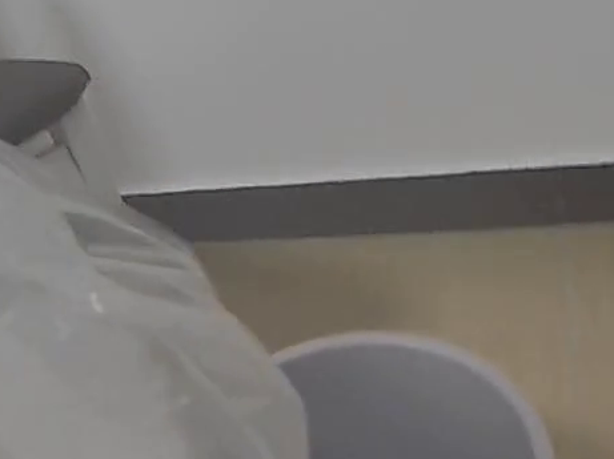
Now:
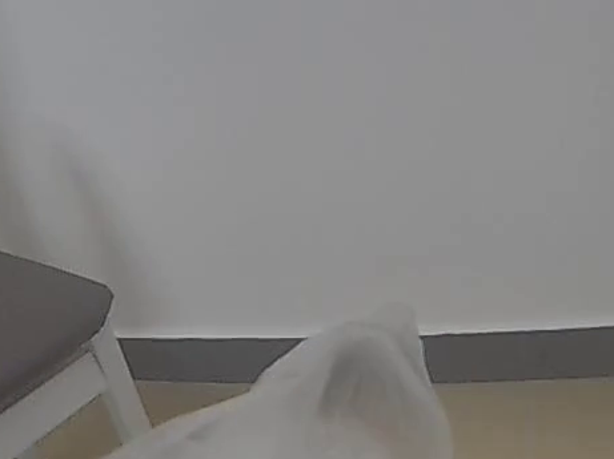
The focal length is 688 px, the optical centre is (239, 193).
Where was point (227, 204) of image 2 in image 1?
[226, 25]
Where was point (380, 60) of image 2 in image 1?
out of view
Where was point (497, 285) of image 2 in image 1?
[530, 111]
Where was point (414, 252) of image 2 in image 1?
[438, 73]
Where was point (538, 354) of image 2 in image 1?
[576, 193]
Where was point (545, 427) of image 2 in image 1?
[586, 272]
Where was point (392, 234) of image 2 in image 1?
[412, 53]
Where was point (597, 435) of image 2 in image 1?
out of view
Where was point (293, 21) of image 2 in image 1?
out of view
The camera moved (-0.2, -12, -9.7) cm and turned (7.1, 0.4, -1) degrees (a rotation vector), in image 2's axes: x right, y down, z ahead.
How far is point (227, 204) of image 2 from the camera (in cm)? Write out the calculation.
Match in image 1: (226, 25)
Lens distortion: small
Corrected for the turn = (226, 25) rotated by (-7.1, -0.4, 1) degrees = (224, 113)
Parallax in y = 113 − 204 = -91 px
Pixels from centre = 113 − 193 = -80 px
Depth = (focal length × move down − pixels from centre × move ahead) ÷ parallax = (688 × (-12) − (-80) × (-9.7)) ÷ (-91) = (-8256 − 776) ÷ (-91) = -9032 ÷ (-91) = 99.3 cm
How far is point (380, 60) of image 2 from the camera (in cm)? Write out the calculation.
Match in image 1: out of view, so can't triangulate
Estimated depth ≈ 82.1 cm
